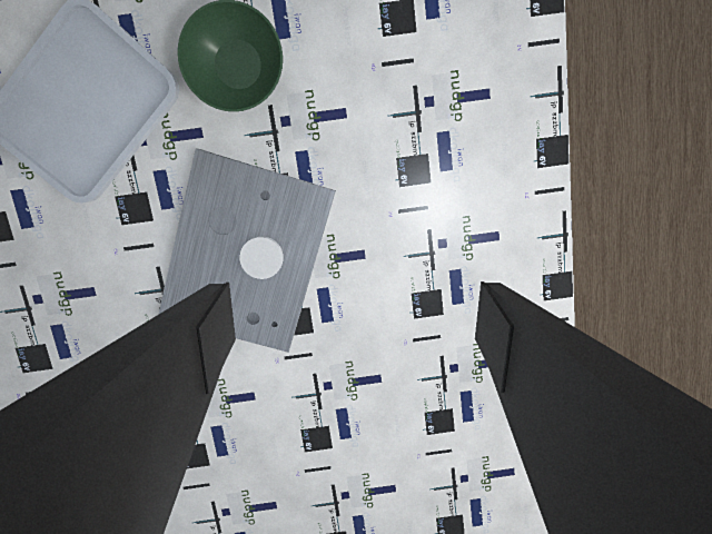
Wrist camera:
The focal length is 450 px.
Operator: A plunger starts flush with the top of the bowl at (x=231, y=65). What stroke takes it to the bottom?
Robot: 3.2 centimeters
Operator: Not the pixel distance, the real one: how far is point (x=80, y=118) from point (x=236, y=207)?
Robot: 18.0 centimeters
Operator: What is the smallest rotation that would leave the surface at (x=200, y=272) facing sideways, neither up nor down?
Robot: 90 degrees
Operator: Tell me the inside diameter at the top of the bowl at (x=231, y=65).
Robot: 9.4 centimeters
